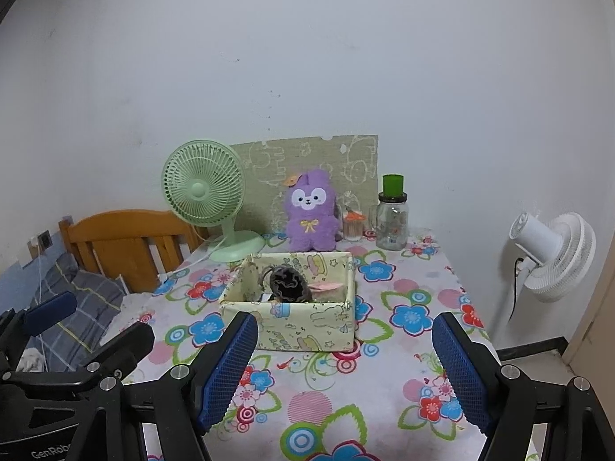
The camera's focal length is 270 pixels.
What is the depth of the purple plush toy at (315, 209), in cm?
70.3
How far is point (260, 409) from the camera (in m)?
0.30
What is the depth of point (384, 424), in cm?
28.1
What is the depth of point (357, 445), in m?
0.26
